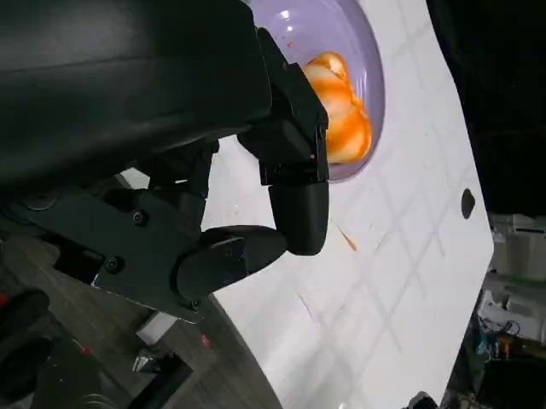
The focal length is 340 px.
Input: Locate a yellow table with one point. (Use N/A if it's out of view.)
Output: N/A
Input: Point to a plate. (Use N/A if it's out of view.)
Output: (x=363, y=51)
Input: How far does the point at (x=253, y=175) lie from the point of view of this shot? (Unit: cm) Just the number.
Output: 30.2
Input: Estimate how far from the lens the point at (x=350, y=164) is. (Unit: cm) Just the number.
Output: 35.9
